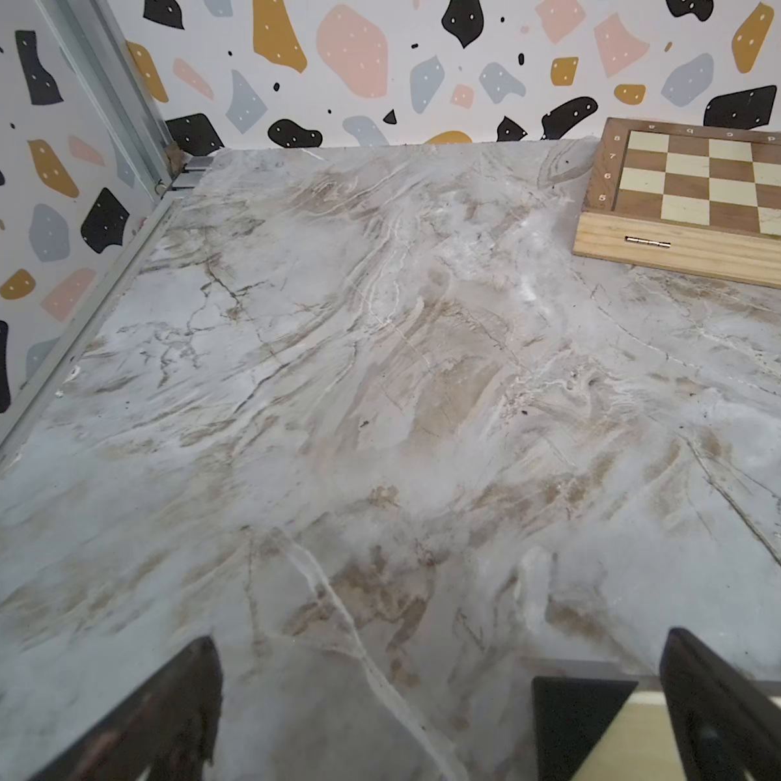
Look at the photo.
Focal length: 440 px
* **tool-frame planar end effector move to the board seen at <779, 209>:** right: 19 centimetres and up: 7 centimetres
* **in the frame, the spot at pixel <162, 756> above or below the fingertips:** below
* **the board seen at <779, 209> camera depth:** 25 centimetres
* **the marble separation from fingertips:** 11 centimetres
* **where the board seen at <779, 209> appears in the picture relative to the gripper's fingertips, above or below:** above
